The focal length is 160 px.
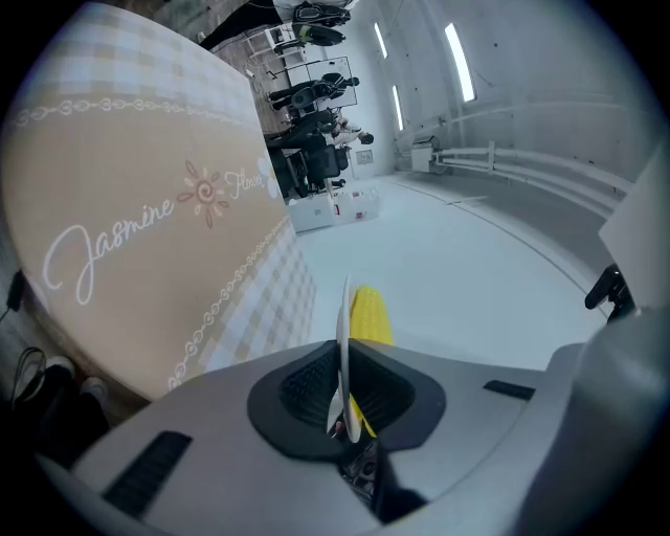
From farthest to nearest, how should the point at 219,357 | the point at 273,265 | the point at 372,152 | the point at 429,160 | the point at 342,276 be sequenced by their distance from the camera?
the point at 372,152, the point at 429,160, the point at 342,276, the point at 273,265, the point at 219,357

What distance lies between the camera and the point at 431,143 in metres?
2.072

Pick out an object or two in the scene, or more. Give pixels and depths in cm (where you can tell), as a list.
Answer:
- corn cob (370, 316)
- plate (342, 345): 9.9 cm

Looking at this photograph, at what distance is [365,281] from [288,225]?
43.5 cm

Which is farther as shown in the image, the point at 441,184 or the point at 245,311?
the point at 441,184

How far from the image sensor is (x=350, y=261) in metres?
0.922

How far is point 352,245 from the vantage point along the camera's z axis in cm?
108.1

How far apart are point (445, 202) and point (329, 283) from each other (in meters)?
1.563

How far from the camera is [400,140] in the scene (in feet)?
10.431

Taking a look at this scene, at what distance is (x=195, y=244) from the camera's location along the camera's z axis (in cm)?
18.7

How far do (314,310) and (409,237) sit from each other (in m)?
0.781

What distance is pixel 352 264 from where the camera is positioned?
0.895m

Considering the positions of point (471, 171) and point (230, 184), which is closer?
point (230, 184)

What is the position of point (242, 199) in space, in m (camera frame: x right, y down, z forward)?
(-0.210, -0.138, 0.311)

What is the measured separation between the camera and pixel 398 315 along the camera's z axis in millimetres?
548

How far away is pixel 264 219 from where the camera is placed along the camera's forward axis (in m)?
0.397

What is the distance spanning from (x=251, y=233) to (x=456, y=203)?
184.5 centimetres

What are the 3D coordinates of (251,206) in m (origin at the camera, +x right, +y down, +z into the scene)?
(-0.204, -0.132, 0.346)
